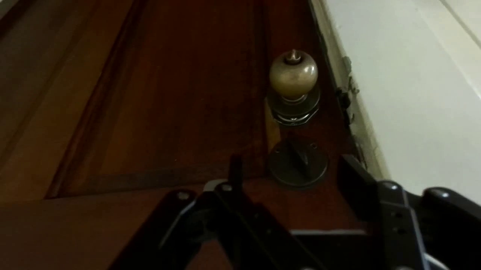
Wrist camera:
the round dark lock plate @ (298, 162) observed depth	29 cm
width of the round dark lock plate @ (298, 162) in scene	6 cm
